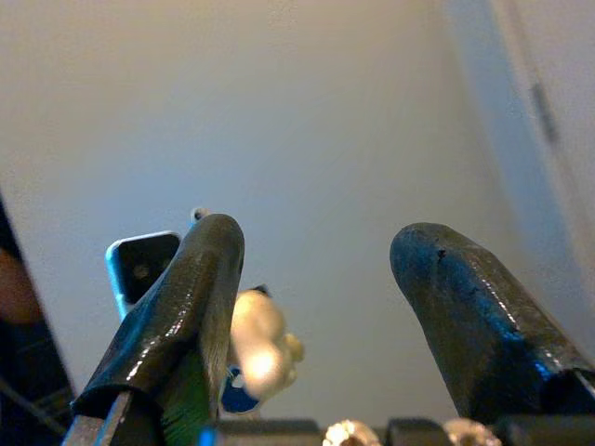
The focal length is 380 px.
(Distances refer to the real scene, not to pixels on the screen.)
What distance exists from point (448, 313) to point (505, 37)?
2.824 ft

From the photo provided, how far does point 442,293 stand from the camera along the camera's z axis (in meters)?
0.08

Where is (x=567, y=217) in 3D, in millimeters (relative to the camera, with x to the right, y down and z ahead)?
(508, -2, 705)

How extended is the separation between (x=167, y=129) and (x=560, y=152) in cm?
70.4

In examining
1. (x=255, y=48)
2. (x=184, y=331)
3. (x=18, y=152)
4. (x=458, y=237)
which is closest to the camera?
(x=184, y=331)

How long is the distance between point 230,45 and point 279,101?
117 mm

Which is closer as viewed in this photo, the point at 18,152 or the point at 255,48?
the point at 18,152

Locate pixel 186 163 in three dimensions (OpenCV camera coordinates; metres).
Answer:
(-0.164, -0.081, 0.552)

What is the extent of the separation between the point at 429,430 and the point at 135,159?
54.6cm

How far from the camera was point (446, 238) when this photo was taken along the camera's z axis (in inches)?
3.21

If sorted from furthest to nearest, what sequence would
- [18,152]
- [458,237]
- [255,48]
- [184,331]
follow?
[255,48], [18,152], [458,237], [184,331]

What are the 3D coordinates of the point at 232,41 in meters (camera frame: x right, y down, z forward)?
(-0.104, -0.285, 0.601)

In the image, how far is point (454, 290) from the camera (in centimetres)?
7.3

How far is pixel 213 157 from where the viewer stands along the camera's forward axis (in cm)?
56.9

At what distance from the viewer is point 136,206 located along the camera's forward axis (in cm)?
51.8

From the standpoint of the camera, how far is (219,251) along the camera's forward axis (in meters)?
0.08

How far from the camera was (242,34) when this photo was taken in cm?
60.9

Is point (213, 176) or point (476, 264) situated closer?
point (476, 264)

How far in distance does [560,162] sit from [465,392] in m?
0.80

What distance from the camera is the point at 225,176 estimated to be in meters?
0.57

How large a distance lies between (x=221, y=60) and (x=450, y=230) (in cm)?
58.5

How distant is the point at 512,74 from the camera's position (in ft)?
2.46

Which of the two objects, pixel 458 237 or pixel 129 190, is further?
pixel 129 190
